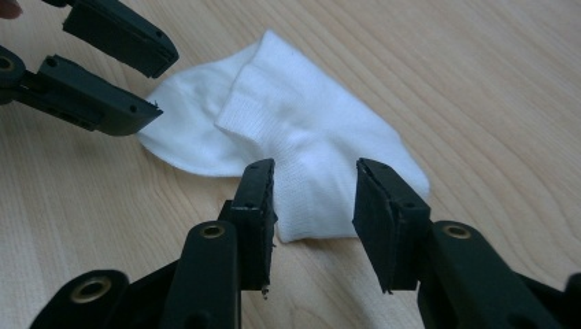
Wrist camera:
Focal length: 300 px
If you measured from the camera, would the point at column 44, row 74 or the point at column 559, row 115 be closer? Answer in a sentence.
The closer one is the point at column 44, row 74.
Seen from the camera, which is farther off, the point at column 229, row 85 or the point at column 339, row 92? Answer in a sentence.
The point at column 229, row 85, it's more distant.
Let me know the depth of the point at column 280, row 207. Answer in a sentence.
The depth is 113mm.
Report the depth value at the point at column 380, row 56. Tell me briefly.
179mm.
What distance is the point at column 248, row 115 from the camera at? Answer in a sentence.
It's about 106mm away.
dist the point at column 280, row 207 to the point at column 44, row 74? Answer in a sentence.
The distance is about 91mm.
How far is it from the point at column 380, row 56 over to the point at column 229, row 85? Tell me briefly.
Just about 94mm.
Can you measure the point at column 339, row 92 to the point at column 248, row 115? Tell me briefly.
About 41mm, straight-line.
